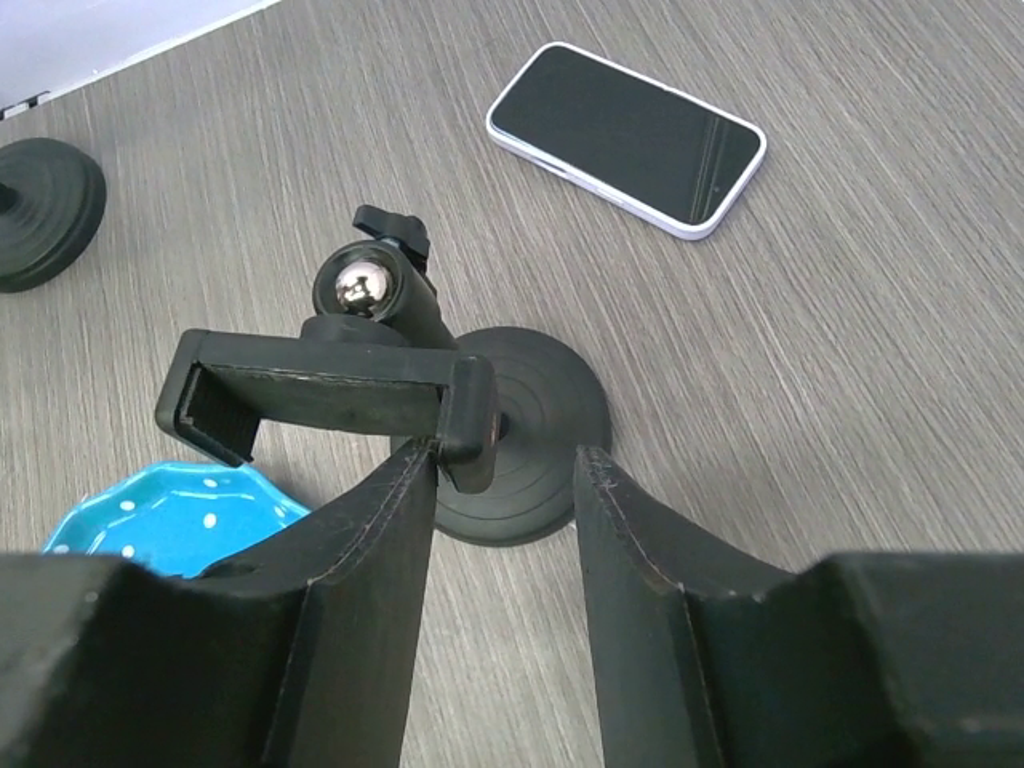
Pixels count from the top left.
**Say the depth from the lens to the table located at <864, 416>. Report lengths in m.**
Around 0.295 meters.

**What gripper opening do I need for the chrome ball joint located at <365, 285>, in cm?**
Around 1.5 centimeters.

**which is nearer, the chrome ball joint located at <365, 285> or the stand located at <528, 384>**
The chrome ball joint.

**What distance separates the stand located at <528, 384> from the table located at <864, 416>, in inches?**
Around 6.3 inches.

